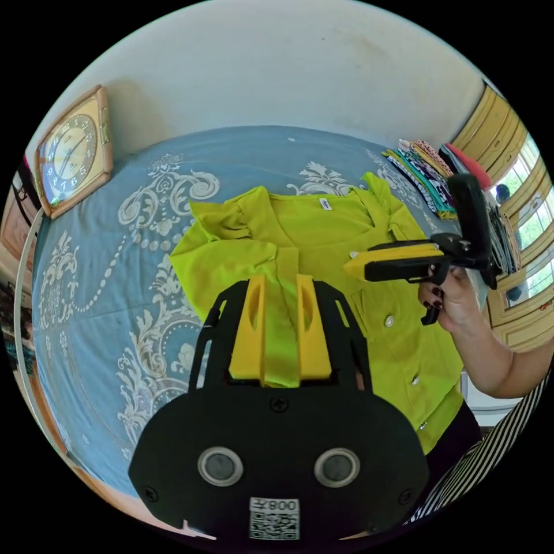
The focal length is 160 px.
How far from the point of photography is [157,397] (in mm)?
152

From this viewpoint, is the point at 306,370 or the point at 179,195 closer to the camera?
the point at 306,370

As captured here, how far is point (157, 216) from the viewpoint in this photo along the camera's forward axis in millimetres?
243

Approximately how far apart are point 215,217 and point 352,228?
25.5cm

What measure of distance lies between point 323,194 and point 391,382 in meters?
0.38

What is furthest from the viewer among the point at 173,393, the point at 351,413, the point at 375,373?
the point at 375,373

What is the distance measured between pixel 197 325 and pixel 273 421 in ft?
0.64

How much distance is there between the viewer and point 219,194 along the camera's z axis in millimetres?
279

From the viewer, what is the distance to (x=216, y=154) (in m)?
0.32

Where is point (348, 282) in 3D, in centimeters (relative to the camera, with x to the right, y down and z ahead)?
(11.2, 0.1, 25.1)

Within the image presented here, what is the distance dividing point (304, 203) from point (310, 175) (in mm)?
120

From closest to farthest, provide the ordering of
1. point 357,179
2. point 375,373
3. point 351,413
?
point 351,413 < point 375,373 < point 357,179

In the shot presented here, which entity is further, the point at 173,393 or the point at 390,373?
the point at 390,373

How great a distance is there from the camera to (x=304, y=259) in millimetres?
254

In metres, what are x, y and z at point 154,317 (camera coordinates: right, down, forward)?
(-0.182, 0.051, 0.192)

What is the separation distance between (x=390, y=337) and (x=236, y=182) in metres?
0.42

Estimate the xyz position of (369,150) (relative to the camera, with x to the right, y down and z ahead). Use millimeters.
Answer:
(391, -567, 500)

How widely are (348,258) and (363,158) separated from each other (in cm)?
48.6

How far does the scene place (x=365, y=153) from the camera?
472mm

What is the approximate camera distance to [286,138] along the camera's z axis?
393 mm

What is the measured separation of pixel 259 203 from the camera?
0.818 feet

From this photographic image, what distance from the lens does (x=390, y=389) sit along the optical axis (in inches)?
7.49

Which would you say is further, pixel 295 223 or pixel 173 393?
pixel 295 223
